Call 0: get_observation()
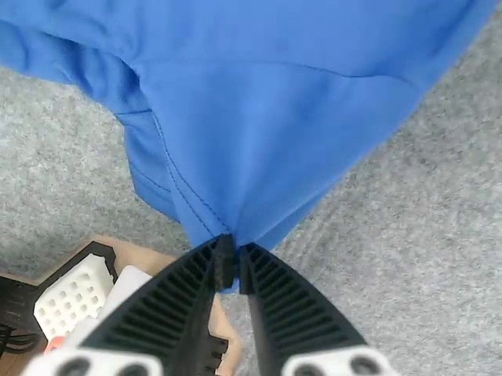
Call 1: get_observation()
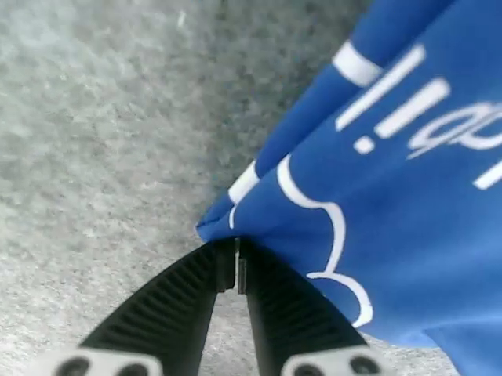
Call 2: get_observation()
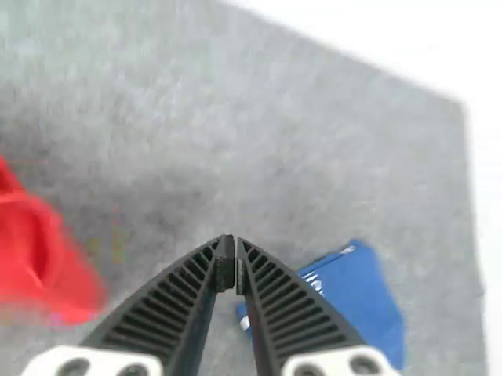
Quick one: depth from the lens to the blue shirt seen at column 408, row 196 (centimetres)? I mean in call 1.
That's 9.0 cm.
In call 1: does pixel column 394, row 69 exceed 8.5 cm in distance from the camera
No
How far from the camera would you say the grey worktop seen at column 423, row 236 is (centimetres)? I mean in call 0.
22.8 cm from the camera.
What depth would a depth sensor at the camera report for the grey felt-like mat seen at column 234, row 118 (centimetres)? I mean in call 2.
The depth is 41.4 cm.
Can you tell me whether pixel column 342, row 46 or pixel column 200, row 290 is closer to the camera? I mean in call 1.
Looks like pixel column 342, row 46.
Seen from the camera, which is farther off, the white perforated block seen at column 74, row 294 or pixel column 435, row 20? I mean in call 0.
The white perforated block seen at column 74, row 294, I'd say.
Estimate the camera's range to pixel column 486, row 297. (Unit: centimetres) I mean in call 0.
It's roughly 24.9 cm from the lens.
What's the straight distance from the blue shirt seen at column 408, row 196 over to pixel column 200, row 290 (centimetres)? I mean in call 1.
That's roughly 6.2 cm.
